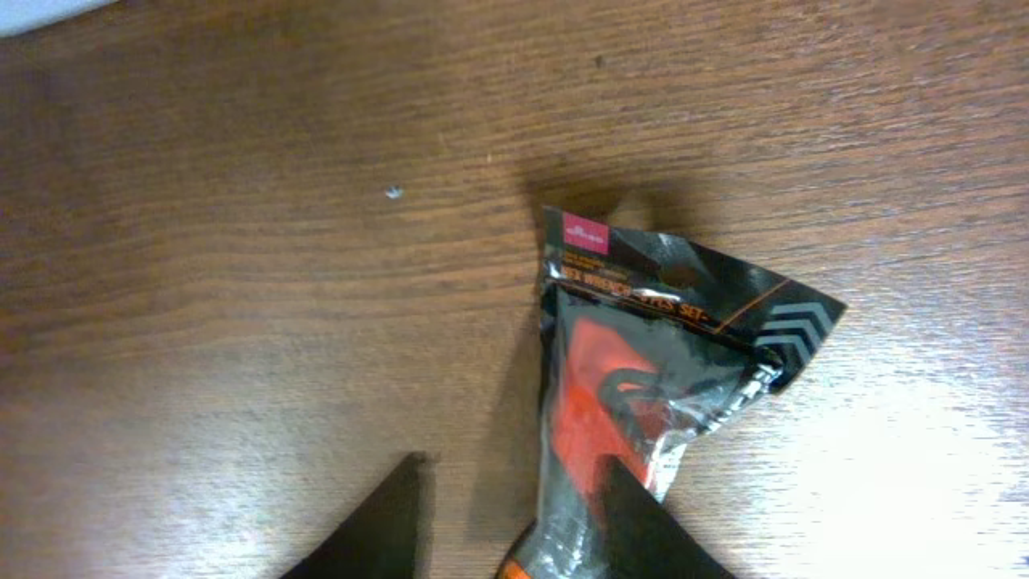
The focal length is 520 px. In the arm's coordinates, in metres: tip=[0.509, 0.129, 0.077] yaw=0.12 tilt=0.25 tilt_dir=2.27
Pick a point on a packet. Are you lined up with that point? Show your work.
Packet: pixel (684, 332)
Going straight down, the gripper lands at: (544, 342)
Gap right in the picture ≈ 0.039 m
Gap up in the picture ≈ 0.012 m
Picture right, in the arm's axes = (cos(yaw), sin(yaw)) = (cos(0.12), sin(0.12)) = (0.993, 0.120)
Picture up, in the arm's axes = (-sin(yaw), cos(yaw)) = (-0.120, 0.993)
Move = gap right * picture right + gap up * picture up = 0.039 * (0.993, 0.120) + 0.012 * (-0.120, 0.993) = (0.037, 0.017) m
Goal = tip + move = (0.509, 0.129) + (0.037, 0.017) = (0.546, 0.146) m
Length of the move = sqrt(0.037^2 + 0.017^2) = 0.041 m
Lined up (within 0.02 m)? 0.041 >= 0.02, so no
